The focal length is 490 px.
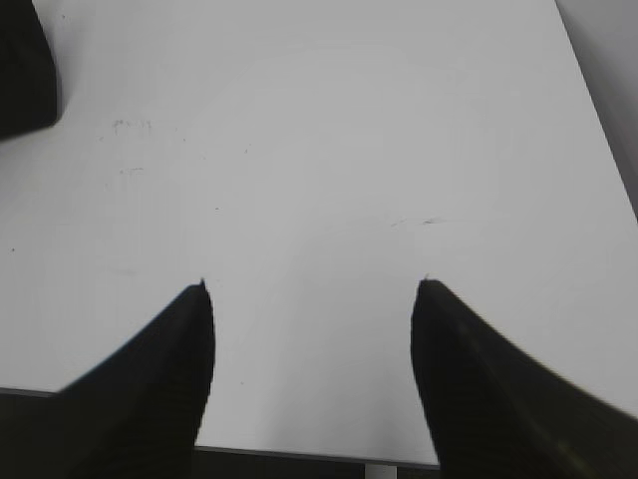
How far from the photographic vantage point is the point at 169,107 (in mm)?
472

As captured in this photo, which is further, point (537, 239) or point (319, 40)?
point (319, 40)

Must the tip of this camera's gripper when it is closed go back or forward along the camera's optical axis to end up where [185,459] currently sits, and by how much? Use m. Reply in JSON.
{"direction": "back", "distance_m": 0.022}

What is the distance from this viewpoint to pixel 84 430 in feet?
0.21

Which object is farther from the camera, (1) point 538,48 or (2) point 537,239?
(1) point 538,48

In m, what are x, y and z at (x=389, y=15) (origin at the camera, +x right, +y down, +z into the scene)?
(0.079, -0.239, 0.572)

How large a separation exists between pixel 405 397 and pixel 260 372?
0.10 meters

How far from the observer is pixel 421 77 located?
513 millimetres

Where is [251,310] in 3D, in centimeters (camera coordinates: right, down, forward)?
(-5.1, 6.6, 35.9)

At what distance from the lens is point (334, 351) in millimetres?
344

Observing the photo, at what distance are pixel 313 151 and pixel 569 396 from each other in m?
0.39

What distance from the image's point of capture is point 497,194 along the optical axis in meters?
0.43

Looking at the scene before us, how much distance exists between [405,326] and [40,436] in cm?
31.4

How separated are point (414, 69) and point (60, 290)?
1.286 feet

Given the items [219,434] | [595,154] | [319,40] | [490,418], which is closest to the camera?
[490,418]

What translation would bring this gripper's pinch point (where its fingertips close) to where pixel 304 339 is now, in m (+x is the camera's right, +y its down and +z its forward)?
(-0.011, 0.059, 0.227)

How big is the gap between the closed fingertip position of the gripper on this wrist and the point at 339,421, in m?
0.22

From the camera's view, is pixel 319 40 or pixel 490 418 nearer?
pixel 490 418

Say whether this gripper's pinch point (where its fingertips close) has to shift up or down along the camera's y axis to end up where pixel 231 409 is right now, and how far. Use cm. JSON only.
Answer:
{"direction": "down", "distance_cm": 9.7}

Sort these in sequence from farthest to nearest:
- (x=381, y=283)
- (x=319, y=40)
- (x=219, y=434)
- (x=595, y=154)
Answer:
(x=319, y=40)
(x=595, y=154)
(x=381, y=283)
(x=219, y=434)

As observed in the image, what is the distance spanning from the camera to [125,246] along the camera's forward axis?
1.262 ft

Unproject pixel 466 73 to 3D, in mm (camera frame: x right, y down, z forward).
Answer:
(153, -156, 519)

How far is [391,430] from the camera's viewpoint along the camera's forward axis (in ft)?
1.04

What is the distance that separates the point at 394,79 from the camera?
50.9cm

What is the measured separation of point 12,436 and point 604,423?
0.08m

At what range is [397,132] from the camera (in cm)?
46.7

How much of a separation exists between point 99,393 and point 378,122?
0.43 metres
